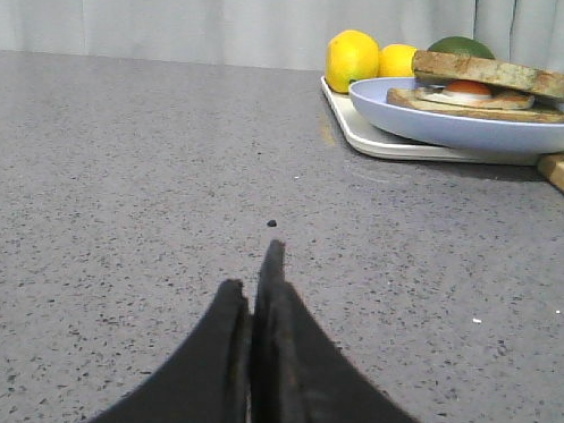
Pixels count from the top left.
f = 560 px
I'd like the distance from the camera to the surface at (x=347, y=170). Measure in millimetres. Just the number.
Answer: 427
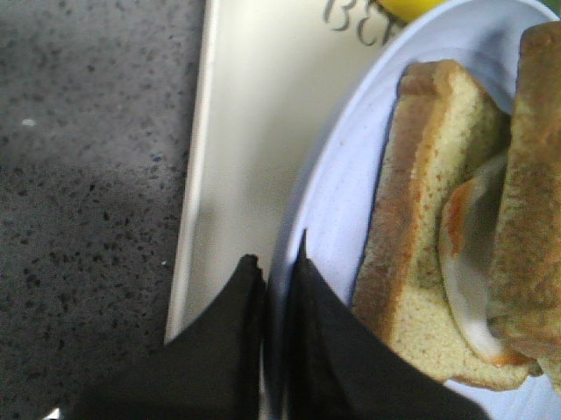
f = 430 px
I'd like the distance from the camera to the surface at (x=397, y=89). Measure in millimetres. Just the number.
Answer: 164
